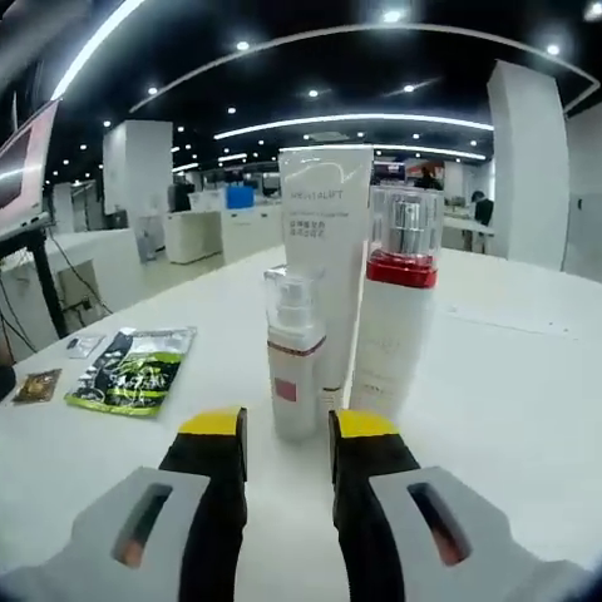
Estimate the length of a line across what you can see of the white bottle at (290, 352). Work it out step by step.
Actual span ≈ 2.8 cm
Endpoints: (269, 353), (320, 352)
Span in the image = √((320 - 269)² + (353 - 352)²) = 51 px
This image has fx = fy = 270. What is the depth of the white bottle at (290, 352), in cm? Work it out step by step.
Depth = focal length · actual span / span in the image = 270 · 2.8 / 51 = 14.8 cm
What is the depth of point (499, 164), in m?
1.850
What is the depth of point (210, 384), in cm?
23.4
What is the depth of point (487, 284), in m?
0.479
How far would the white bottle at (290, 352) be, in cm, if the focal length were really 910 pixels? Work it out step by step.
Depth = focal length · actual span / span in the image = 910 · 2.8 / 51 = 50.0 cm
